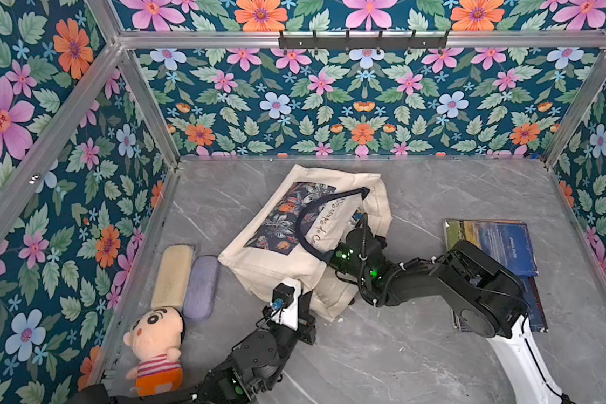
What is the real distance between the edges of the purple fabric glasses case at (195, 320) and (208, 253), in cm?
16.1
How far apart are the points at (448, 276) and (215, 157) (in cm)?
90.4
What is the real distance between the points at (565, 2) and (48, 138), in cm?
110.9
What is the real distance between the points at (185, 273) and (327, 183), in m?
0.401
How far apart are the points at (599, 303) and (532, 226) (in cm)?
23.8
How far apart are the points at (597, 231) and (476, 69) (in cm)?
54.5
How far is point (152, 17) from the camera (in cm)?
92.1
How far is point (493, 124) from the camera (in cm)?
117.4
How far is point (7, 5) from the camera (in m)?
0.666
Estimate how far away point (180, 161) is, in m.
1.249
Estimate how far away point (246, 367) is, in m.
0.598
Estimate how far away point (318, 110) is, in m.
1.136
